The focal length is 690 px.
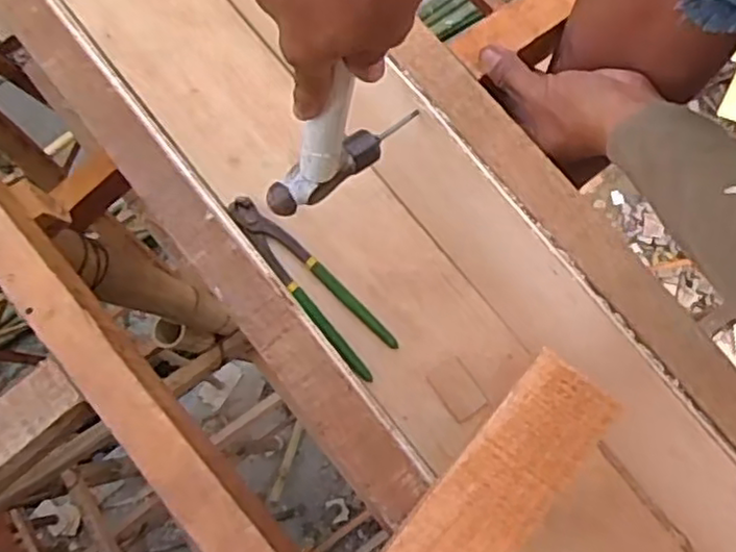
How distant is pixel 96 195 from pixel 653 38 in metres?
0.651

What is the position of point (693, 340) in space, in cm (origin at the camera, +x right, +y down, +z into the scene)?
(22.0, 4.3, 46.5)

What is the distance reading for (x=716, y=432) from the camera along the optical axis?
451 mm

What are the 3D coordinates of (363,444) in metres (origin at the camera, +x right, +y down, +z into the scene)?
(-0.003, 0.112, 0.458)

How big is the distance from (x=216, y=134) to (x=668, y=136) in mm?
497

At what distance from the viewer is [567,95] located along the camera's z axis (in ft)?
1.541

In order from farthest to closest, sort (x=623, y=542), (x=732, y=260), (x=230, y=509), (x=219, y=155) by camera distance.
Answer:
(x=219, y=155) > (x=623, y=542) > (x=230, y=509) > (x=732, y=260)

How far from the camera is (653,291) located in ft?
1.547

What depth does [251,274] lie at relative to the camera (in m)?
0.488

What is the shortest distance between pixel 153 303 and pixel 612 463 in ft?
2.280

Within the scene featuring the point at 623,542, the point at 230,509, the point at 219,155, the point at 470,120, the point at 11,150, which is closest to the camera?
the point at 230,509

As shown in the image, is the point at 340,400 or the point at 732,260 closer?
the point at 732,260

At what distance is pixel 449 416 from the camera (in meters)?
0.674

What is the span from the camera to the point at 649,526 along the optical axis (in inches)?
26.11

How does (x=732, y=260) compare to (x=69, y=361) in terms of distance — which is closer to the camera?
(x=732, y=260)

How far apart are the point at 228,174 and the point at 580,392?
1.543ft

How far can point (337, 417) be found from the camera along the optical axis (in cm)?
46.1

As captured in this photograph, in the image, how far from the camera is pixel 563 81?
1.562 feet

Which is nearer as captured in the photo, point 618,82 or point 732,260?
point 732,260

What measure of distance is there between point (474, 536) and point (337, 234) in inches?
15.53

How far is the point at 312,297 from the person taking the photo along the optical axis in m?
0.707

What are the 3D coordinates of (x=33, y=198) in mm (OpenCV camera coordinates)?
(-275, -64, 566)
